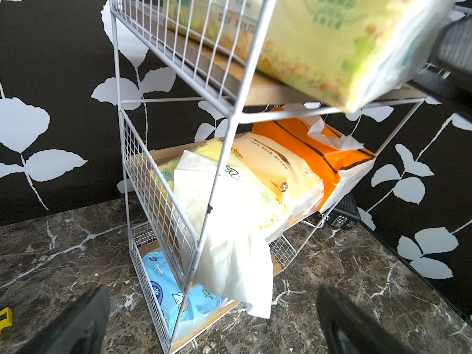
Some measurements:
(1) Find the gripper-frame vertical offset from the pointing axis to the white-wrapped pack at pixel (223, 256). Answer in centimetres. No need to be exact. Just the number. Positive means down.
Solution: 3
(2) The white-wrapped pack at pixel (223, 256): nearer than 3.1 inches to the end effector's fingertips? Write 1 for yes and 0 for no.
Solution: 1
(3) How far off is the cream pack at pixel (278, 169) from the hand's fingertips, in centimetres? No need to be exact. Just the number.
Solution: 17
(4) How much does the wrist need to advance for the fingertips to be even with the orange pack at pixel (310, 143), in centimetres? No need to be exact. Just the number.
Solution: 21
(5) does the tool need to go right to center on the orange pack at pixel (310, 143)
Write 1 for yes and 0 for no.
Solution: 1
